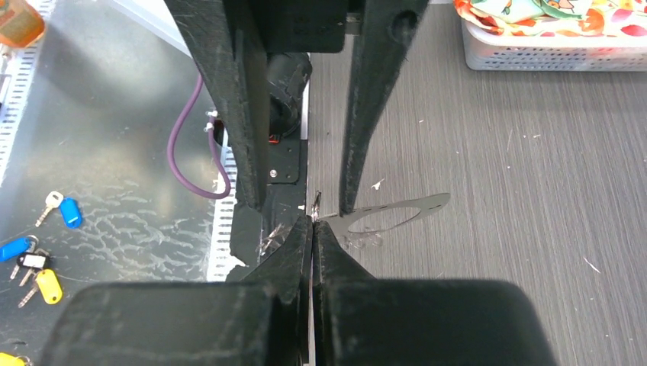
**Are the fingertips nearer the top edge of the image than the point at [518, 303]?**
Yes.

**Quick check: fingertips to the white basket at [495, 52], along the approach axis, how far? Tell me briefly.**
Roughly 13.6 inches.

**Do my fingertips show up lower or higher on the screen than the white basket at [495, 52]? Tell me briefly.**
In the 2D image, the fingertips appear lower than the white basket at [495, 52].

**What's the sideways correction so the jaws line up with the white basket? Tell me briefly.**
Maybe 9.6 inches to the right.

